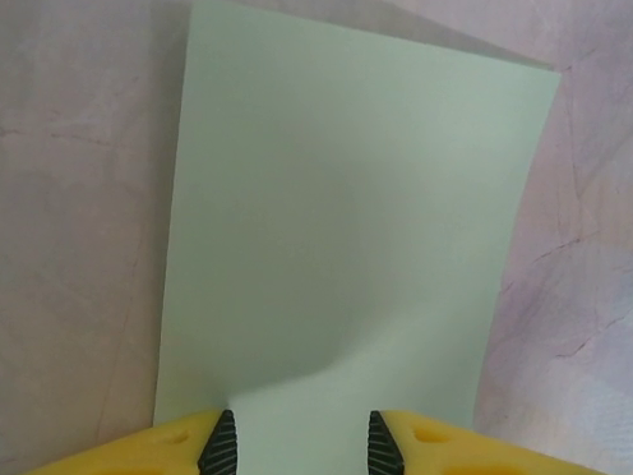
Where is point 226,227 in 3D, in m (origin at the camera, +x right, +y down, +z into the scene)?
(-0.014, -0.001, 0.079)

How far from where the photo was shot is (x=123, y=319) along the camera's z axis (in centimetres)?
7.3

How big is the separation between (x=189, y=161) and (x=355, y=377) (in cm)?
6.4

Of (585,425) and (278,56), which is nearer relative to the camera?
(278,56)

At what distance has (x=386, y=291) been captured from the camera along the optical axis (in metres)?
0.109

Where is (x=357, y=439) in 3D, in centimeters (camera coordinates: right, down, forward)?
(1.0, 4.9, 12.0)

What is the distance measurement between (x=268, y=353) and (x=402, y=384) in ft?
0.151

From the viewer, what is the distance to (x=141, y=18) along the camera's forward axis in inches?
2.45

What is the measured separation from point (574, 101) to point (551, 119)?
11 millimetres

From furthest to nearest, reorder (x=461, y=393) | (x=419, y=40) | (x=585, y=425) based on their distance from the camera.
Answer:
(x=585, y=425)
(x=461, y=393)
(x=419, y=40)

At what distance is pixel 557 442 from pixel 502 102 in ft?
0.533

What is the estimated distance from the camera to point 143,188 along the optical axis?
69mm

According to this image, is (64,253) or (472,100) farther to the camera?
(472,100)

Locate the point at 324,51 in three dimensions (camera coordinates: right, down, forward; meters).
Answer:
(0.001, -0.030, 0.080)

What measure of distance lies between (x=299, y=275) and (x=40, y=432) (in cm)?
4.8

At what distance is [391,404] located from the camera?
4.89 inches

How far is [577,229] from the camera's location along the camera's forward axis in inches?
6.18

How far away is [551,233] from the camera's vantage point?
0.148 metres

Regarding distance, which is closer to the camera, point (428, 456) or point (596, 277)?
point (428, 456)

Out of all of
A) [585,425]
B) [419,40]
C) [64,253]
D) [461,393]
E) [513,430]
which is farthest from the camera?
[585,425]

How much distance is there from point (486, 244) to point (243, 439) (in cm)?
7.5

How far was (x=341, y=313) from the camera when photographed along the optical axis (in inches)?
4.04

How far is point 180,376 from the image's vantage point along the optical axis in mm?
83
